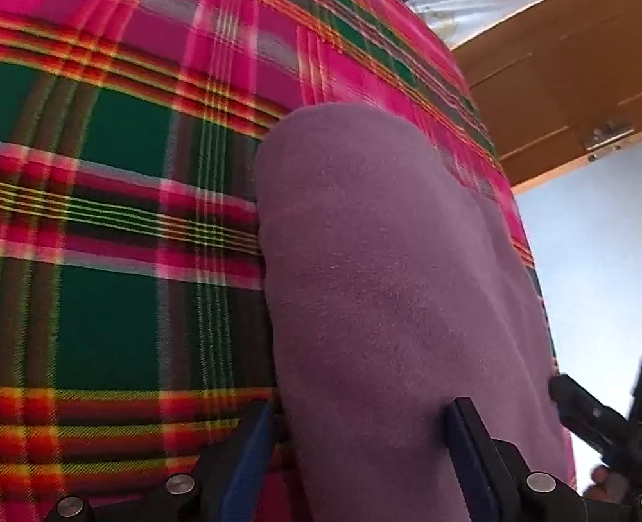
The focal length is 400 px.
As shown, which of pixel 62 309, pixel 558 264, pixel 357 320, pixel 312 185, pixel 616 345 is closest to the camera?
pixel 62 309

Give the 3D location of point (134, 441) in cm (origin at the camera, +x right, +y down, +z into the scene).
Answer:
(-5.6, 5.0, 9.7)

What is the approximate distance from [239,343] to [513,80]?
1.496 m

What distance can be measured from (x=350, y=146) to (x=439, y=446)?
0.118 metres

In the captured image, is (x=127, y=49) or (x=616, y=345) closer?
(x=127, y=49)

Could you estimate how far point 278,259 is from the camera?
0.473 ft

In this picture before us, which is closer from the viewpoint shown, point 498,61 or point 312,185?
point 312,185

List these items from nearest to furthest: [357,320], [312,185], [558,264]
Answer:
[357,320], [312,185], [558,264]

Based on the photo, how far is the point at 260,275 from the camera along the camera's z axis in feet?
0.506

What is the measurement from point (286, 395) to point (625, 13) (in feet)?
5.435

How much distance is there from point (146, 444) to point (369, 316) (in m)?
0.082

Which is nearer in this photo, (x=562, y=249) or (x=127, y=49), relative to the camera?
(x=127, y=49)

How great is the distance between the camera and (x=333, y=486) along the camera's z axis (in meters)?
0.110

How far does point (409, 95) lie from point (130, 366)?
1.105ft

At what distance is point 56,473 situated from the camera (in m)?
0.077

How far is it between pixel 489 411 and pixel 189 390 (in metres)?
0.112

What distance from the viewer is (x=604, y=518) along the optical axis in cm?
5.7

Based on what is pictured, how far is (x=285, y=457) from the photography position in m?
0.129

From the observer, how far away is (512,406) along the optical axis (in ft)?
0.490

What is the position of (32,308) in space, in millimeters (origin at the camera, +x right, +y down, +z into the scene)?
(-83, 11, 90)

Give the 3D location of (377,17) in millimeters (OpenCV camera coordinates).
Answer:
(55, -282, 389)

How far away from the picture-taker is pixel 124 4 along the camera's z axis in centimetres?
14.6

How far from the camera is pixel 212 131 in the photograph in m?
0.162
